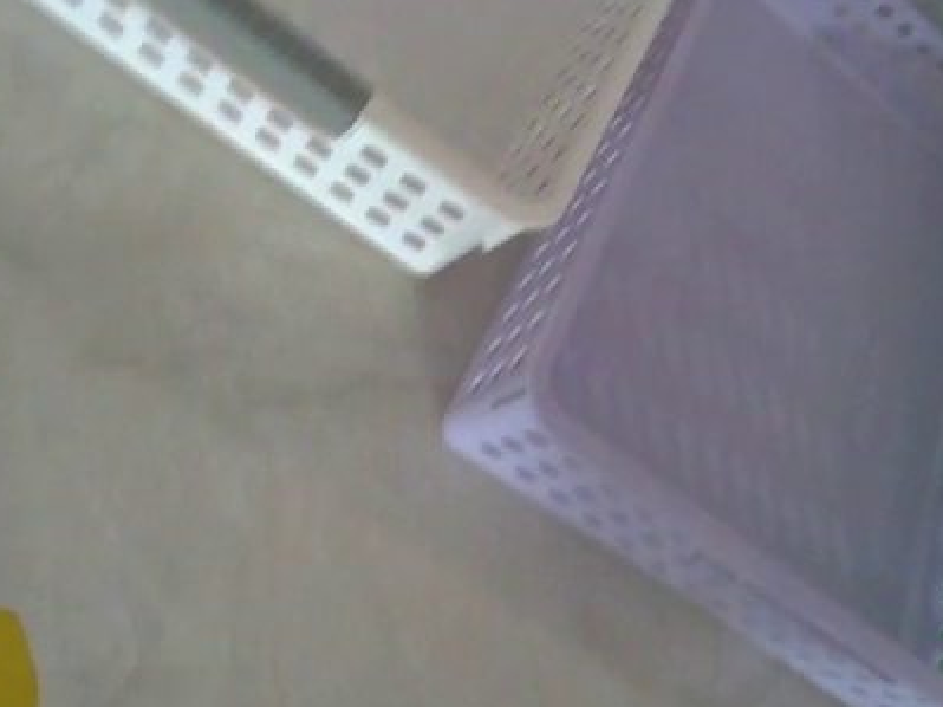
**Question:** If a crop mistakenly cut the part of the purple basket located at (802, 360) out of the photo, which half was kept, right or left?
**Answer:** Left

**Question:** If you covered the right half of this photo with your hand, would most of the purple basket located at (802, 360) still be visible?
**Answer:** No

